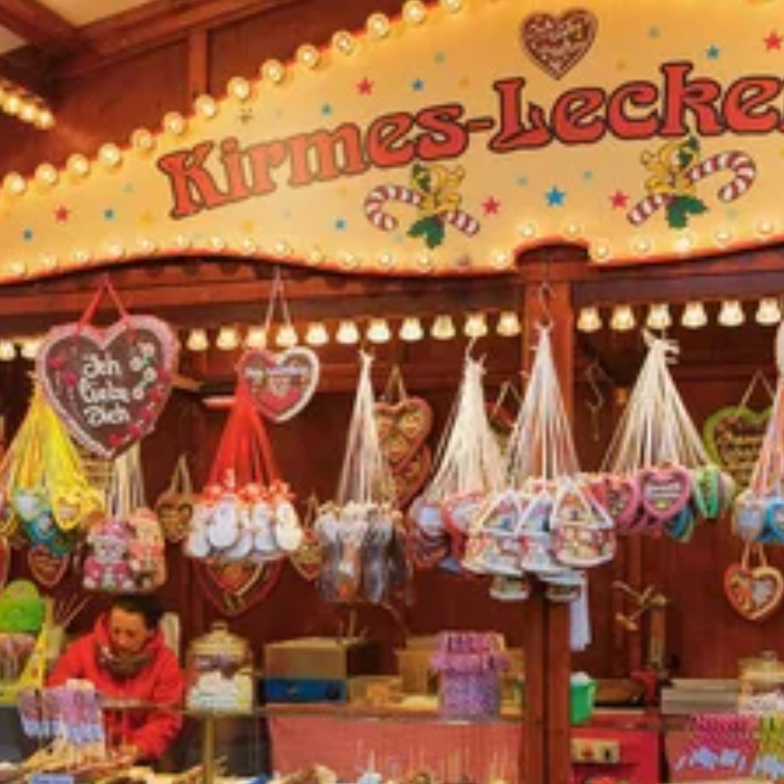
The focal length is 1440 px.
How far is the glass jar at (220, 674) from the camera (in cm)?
558.2
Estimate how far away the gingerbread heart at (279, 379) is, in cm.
507.0
